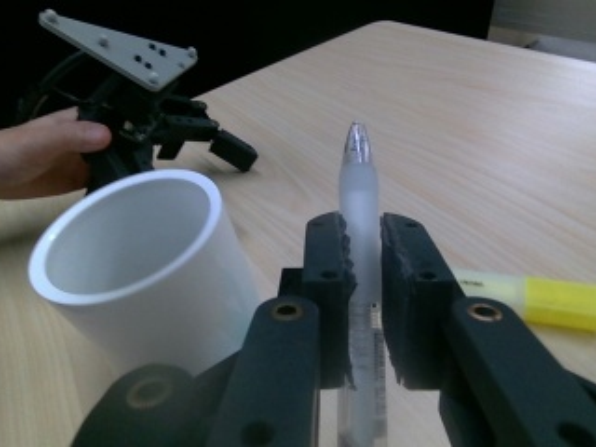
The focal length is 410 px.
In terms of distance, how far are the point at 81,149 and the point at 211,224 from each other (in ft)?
0.521

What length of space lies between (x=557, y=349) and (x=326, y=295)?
0.599ft

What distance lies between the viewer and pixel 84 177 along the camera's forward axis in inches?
13.89

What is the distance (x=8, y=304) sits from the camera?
309 mm

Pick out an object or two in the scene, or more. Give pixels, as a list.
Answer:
- frosted pen (360, 231)
- cup (140, 270)

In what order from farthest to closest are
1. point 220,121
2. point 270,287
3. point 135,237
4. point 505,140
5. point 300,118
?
1. point 220,121
2. point 300,118
3. point 505,140
4. point 270,287
5. point 135,237

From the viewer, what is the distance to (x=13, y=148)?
0.937ft

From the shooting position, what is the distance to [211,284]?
17.7 cm

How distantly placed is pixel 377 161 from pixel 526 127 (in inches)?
5.36

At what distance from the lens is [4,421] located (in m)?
0.236

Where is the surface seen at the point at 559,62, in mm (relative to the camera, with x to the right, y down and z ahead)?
(287, -177, 422)

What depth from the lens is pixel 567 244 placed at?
9.59 inches

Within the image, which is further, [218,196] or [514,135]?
[514,135]

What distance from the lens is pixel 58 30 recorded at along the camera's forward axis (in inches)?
9.47

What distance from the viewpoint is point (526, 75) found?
41.3cm

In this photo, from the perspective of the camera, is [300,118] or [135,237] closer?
[135,237]

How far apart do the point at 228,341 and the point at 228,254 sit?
0.047 metres

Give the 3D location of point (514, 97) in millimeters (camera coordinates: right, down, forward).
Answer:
(215, -124, 385)
